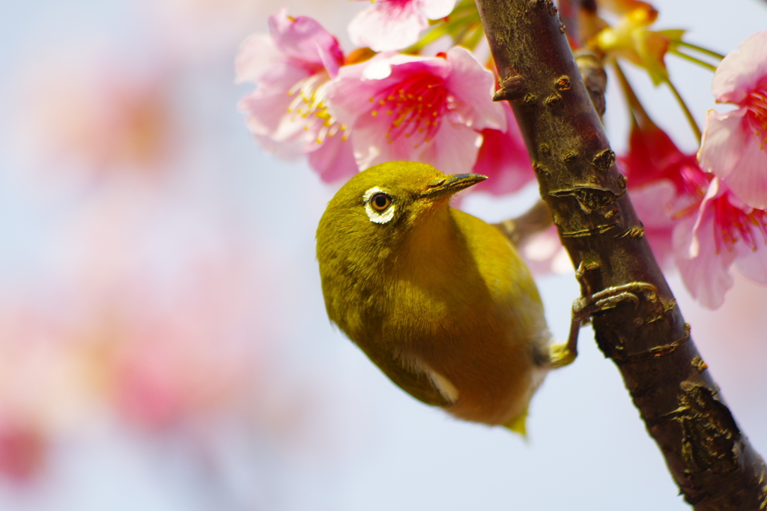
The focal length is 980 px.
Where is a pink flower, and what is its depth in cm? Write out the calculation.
Location: (416, 108)
Edges: (329, 103), (502, 113)
Apparent span = √((502 - 329)² + (113 - 103)²) = 173 px
Real span ≈ 3.6 cm
Distance from the camera = focal length × real span / apparent span = 980 × 3.6 / 173 = 20.4 cm
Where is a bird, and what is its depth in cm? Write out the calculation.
Location: (434, 294)
Edges: (347, 182), (526, 414)
Apparent span = √((526 - 347)² + (414 - 182)²) = 293 px
Real span ≈ 6.2 cm
Distance from the camera = focal length × real span / apparent span = 980 × 6.2 / 293 = 20.7 cm
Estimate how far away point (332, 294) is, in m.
0.21
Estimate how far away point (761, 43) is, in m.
0.18
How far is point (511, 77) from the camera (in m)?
0.17
